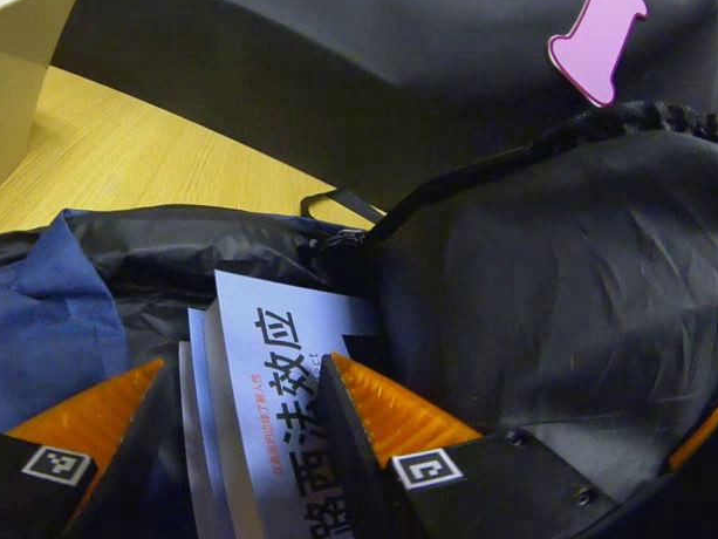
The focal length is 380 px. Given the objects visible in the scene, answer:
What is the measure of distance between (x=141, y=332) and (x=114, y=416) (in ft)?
0.29

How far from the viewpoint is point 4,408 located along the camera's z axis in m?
0.09

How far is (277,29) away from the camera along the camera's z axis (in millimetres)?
322

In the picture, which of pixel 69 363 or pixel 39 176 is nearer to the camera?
pixel 69 363

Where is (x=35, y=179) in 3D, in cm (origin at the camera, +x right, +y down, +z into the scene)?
(-23.0, -6.8, 18.4)

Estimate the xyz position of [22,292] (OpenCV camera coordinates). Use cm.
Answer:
(-14.5, 1.9, 11.4)

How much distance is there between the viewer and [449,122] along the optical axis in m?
0.44

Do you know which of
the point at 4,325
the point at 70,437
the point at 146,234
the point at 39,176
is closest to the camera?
the point at 70,437

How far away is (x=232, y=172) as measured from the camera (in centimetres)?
37.9

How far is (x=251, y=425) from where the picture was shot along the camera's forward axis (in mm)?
114

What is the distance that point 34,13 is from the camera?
86 mm

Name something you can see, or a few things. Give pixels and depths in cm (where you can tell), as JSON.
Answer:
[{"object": "table", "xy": [110, 152], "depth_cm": 26.0}, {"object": "white book", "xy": [281, 340]}]

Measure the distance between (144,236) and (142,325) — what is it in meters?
0.05

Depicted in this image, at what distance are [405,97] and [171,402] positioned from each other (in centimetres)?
43.0

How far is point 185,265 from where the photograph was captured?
17.1 cm

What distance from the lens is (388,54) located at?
35.9 cm

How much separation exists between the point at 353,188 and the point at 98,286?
0.43 metres

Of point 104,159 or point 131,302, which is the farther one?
point 104,159
